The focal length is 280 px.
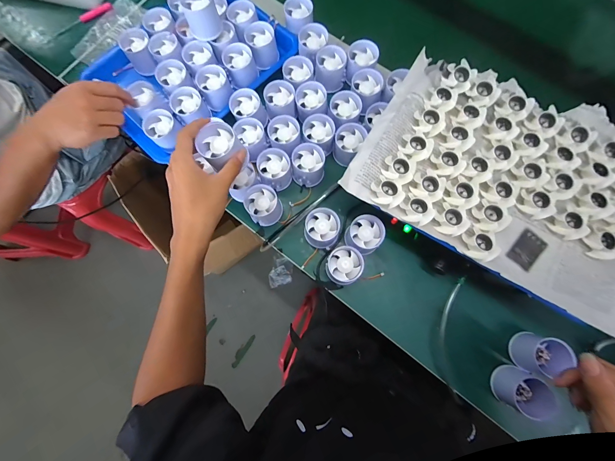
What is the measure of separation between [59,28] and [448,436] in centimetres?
107.5

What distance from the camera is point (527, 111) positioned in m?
0.388

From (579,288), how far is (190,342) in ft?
1.611

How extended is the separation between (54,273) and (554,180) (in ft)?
6.711

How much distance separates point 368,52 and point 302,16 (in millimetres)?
142

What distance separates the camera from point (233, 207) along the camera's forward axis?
478 millimetres

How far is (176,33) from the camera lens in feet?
1.598

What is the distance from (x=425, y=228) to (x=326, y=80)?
313 millimetres

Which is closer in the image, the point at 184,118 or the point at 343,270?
the point at 343,270

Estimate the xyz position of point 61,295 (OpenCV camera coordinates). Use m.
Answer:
(-1.349, 0.357, 1.534)

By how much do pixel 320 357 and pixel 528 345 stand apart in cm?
33.4

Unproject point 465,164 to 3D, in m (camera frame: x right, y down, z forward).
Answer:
(0.211, -0.088, 0.374)

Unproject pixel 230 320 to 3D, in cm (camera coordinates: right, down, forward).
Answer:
(-31.4, 36.5, 114.0)

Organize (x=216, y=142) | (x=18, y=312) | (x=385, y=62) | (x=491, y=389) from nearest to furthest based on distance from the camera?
(x=216, y=142) → (x=491, y=389) → (x=385, y=62) → (x=18, y=312)

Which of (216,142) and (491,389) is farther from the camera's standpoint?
(491,389)

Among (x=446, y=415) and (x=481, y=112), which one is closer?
(x=481, y=112)

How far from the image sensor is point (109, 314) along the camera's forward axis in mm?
1749

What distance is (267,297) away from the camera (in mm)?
1155

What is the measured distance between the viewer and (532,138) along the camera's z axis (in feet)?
1.262

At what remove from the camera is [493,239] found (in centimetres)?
35.3

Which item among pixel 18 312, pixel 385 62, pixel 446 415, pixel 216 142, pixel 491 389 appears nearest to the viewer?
pixel 216 142

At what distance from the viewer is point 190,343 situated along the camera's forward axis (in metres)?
0.347

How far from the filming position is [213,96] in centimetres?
48.3
